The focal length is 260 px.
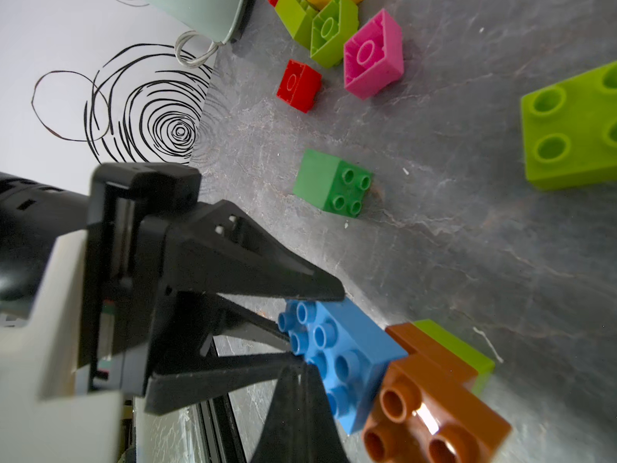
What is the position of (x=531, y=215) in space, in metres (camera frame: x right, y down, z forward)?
(0.093, -0.006, 0.112)

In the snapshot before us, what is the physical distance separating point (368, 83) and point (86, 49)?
56.3 centimetres

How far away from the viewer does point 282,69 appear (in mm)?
285

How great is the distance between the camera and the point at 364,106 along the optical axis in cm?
18.9

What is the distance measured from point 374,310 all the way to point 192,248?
118 mm

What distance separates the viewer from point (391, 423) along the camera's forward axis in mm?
89

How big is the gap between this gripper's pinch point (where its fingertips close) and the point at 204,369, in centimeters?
4.1

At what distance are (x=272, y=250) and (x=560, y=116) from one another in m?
0.124

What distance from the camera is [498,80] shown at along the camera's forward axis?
0.415 feet

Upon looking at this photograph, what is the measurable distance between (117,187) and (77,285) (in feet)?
0.103

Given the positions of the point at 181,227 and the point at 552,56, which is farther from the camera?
the point at 552,56

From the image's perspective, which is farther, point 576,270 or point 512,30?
point 512,30

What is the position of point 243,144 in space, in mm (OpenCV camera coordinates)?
(-89, -108, 344)

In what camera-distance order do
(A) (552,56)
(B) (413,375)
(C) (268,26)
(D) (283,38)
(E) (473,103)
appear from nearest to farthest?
(B) (413,375)
(A) (552,56)
(E) (473,103)
(D) (283,38)
(C) (268,26)

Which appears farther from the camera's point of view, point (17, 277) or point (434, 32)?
point (434, 32)

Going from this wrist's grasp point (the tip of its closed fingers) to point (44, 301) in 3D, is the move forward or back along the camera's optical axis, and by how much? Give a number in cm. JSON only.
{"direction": "back", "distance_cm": 3.4}

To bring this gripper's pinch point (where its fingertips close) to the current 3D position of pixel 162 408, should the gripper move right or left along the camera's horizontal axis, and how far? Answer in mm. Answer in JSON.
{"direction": "left", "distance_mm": 55}

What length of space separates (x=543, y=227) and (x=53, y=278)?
171 millimetres

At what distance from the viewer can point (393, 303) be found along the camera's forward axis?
155mm

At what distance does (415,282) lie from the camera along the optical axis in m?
0.146

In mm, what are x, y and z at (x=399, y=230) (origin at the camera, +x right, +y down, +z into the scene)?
(54, -1, 157)

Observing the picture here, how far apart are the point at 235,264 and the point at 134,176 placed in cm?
4.5

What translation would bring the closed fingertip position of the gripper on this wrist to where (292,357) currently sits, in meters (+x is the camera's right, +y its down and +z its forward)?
(-0.005, 0.006, 0.029)

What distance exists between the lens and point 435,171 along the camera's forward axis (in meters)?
0.144

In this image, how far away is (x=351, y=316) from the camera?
11.3cm

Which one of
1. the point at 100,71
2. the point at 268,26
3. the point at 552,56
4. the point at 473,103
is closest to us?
the point at 552,56

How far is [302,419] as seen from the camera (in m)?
0.068
